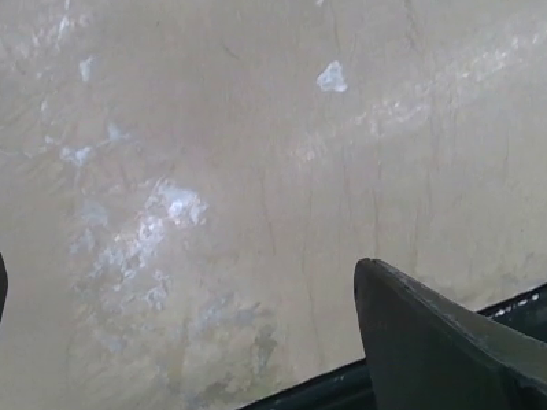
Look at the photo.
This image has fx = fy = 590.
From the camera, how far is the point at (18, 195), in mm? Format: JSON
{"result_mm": 319}
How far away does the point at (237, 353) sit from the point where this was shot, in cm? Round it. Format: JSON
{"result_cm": 38}
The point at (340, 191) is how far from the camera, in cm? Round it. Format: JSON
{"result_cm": 35}
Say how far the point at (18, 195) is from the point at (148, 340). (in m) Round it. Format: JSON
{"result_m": 0.12}
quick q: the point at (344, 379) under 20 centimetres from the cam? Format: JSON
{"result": false}
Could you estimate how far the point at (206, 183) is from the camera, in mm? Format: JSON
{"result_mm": 335}
